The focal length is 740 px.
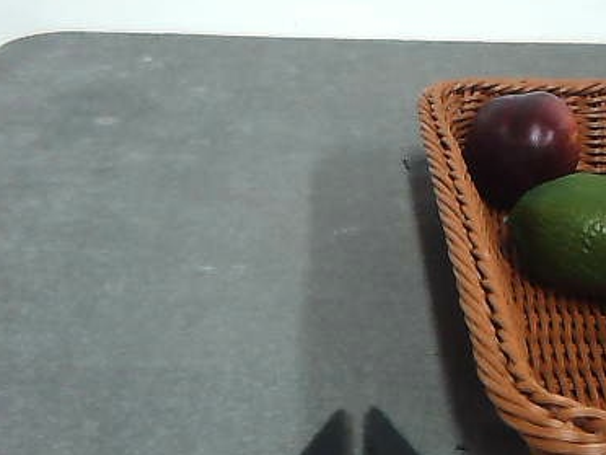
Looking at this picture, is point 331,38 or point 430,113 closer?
point 430,113

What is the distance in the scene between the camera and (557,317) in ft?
1.04

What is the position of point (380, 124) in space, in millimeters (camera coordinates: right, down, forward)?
(56, -74, 533)

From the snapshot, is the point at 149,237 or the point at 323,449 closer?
the point at 323,449

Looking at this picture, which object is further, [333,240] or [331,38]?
[331,38]

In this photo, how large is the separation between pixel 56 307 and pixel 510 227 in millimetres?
213

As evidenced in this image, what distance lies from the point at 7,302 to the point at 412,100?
1.122 ft

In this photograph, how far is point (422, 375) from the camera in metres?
0.30

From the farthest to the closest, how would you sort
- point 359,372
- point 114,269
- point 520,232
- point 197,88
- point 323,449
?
point 197,88 → point 114,269 → point 520,232 → point 359,372 → point 323,449

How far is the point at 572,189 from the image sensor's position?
32.0 cm

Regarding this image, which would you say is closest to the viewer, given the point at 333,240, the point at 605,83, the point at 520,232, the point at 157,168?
the point at 520,232

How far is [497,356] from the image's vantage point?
0.721 feet

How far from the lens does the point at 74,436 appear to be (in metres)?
0.28

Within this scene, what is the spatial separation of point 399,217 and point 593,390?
0.536 ft

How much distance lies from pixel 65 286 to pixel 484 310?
0.21 meters

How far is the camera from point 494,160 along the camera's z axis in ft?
1.25

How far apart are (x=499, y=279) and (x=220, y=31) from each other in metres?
0.51

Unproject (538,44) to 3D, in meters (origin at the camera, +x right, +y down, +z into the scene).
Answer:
(0.225, -0.175, 0.701)

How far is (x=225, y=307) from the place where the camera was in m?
0.34

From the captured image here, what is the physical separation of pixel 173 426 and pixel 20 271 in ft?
0.44

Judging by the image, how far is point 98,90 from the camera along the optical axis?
1.908ft

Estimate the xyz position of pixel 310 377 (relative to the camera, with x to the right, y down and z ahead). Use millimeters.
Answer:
(3, 62, 302)

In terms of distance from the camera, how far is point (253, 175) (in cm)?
46.0
